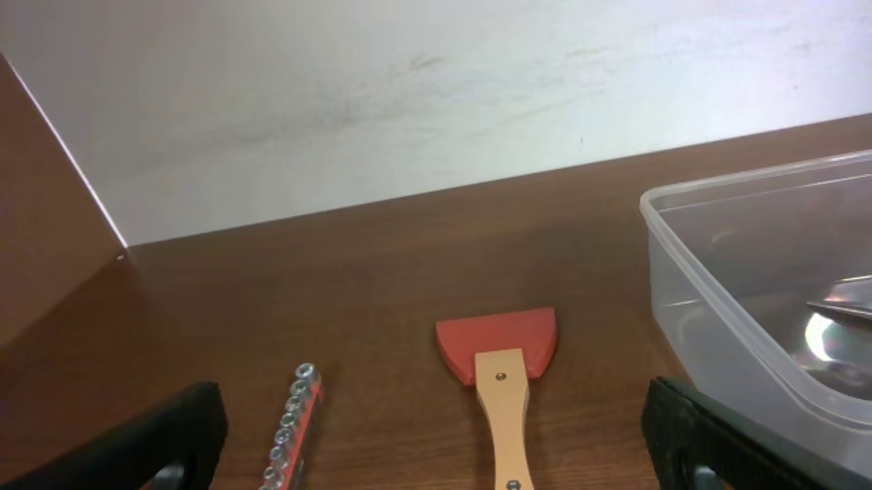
my fingertips and the orange-bladed scraper @ (x=497, y=346), less than 0.2 m apart? Yes or no?
No.
Is the container @ (x=760, y=232) right of the gripper or left of it? Tell me briefly.
Right.
How far to go forward till I'm level with the container @ (x=760, y=232)? Tell me briefly.
0.207 m in the pointing direction.
